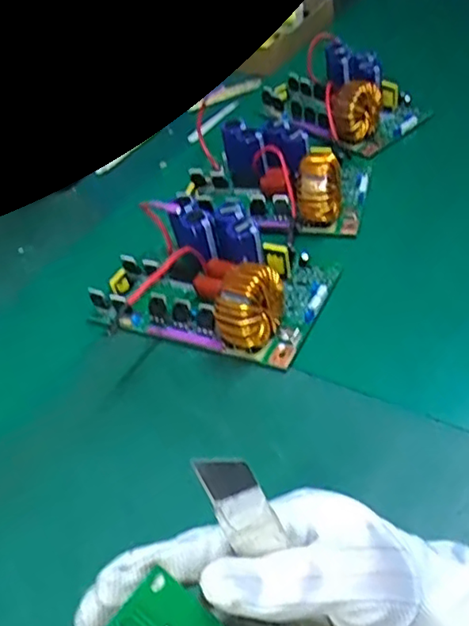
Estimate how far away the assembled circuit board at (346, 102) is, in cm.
77.3
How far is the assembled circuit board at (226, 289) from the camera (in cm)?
53.9
